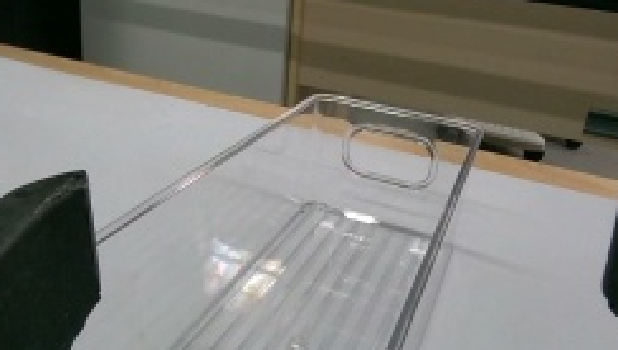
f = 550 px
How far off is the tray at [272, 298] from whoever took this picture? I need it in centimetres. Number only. 26.3
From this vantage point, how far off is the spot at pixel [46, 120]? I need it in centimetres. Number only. 44.3
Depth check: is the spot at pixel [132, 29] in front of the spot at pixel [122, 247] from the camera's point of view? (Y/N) N
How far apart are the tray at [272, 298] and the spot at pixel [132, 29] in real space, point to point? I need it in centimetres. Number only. 167.1
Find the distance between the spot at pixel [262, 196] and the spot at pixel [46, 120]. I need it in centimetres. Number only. 24.3
